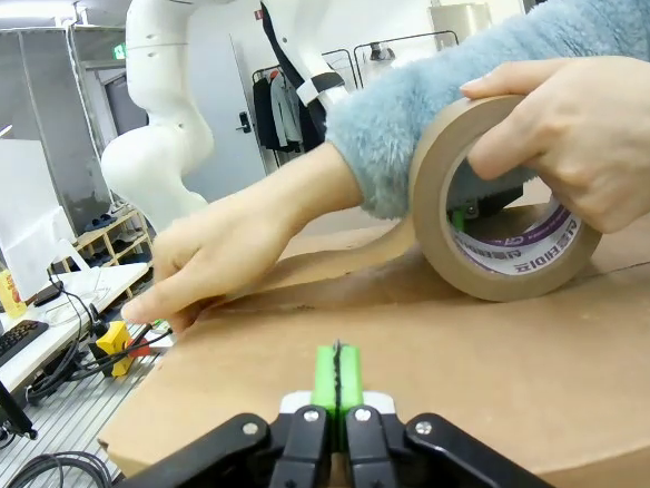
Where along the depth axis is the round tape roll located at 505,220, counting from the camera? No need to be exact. ~0.3m.
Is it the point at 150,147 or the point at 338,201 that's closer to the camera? The point at 338,201.
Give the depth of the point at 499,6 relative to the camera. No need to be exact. ~3.2m.
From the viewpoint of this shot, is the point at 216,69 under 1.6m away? Nope.
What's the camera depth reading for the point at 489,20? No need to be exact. ~3.3m.
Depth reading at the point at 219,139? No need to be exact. ~3.8m.
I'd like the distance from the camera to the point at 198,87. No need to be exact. ~3.7m.
